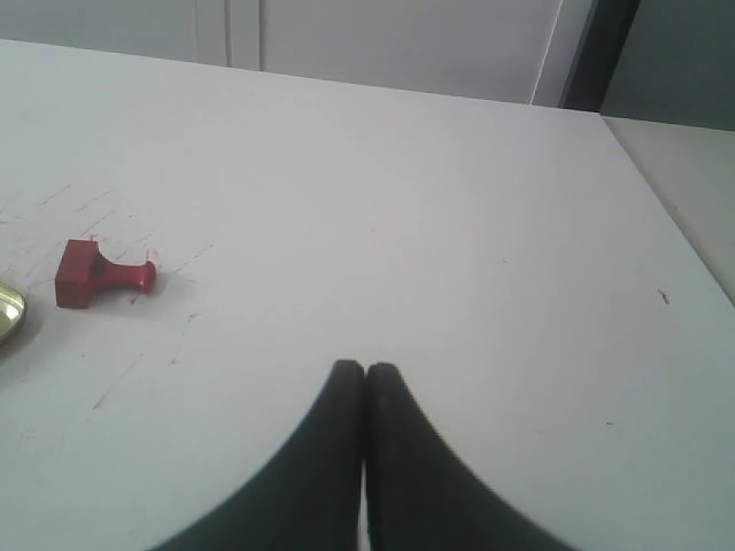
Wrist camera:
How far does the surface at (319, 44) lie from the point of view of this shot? The depth is 89.8 centimetres.
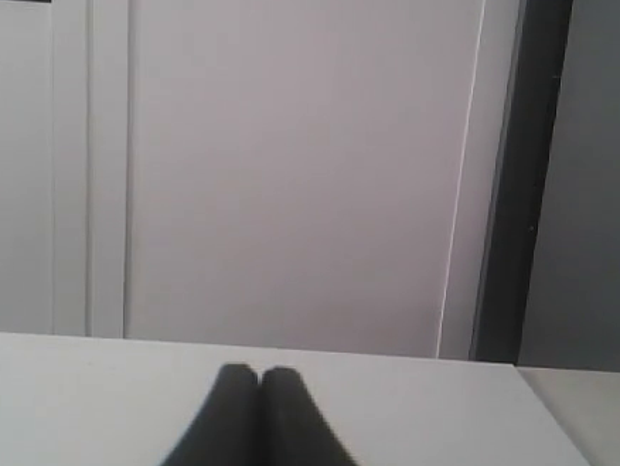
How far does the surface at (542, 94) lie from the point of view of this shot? The depth is 91.2 centimetres.
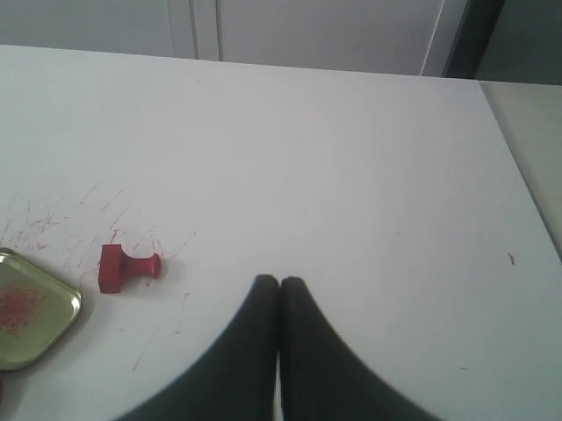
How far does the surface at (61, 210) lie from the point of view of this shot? The depth is 47.2 centimetres.
